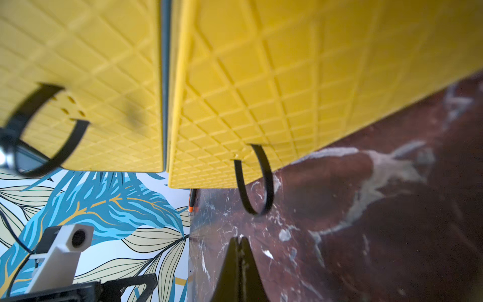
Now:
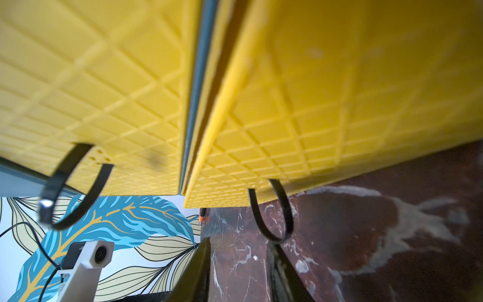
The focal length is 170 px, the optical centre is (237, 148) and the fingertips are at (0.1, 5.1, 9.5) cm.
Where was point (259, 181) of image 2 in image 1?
[242, 148]
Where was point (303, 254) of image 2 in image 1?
[286, 223]
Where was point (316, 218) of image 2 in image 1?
[298, 186]
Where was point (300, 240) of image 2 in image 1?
[283, 211]
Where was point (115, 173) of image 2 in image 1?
[91, 134]
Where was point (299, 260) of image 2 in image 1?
[283, 229]
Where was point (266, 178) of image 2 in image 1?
[248, 142]
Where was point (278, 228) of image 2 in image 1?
[263, 202]
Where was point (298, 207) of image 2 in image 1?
[283, 178]
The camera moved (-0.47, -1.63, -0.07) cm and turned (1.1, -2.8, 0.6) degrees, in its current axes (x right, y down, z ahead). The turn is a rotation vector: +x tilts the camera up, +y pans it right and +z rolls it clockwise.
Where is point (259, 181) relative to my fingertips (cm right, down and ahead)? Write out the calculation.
Match in image 1: (242, 148)
Lens distortion: small, but non-square pixels can throw off triangulation
Estimated depth ≈ 9.5 cm
Right of the camera = (x − centre x) × depth ÷ focal length = (259 − 237) × 9.5 ÷ 170 = 1.2 cm
Down from the camera = (y − centre y) × depth ÷ focal length = (181 − 148) × 9.5 ÷ 170 = 1.8 cm
Offset = (right, down, depth) − fingertips = (1.2, 1.8, 9.5) − (0.1, 5.1, 9.5) = (1.1, -3.3, 0.0) cm
If I closed now, would that point be between the fingertips? no
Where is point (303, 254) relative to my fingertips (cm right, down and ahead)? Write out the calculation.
Match in image 1: (286, 223)
Lens distortion: small
With the camera's turn undone = (286, 223) rotated by (-1.1, 2.8, -0.6) degrees = (296, 228)
Shift in y = 228 − 254 = -26 px
Pixels from centre = 228 − 148 = 80 px
Depth = (focal length × move down − pixels from centre × move ahead) ÷ shift = (170 × (-1.63) − 80 × (-0.07)) ÷ (-26) = (-277.1 − (-5.6)) ÷ (-26) = -271.5 ÷ (-26) = 10.4 cm
Right of the camera ≈ 4.1 cm
Down from the camera ≈ 6.0 cm
Offset = (right, down, depth) − fingertips = (4.1, 6.0, 10.4) − (0.1, 5.1, 9.5) = (4.0, 0.9, 0.9) cm
If I closed now, would that point be between the fingertips? maybe
